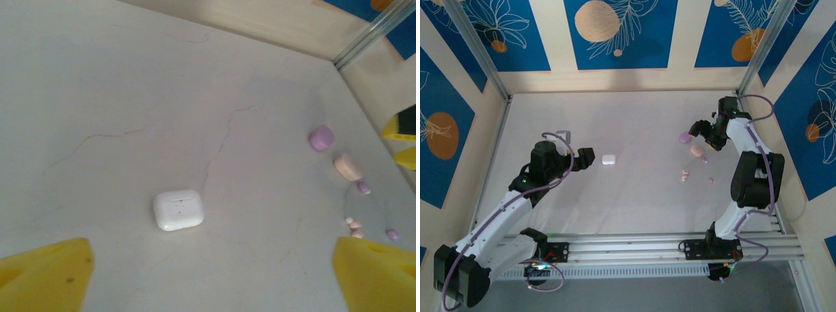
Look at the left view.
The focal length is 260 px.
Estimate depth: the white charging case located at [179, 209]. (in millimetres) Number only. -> 288
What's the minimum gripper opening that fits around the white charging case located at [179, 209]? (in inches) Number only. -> 2.3
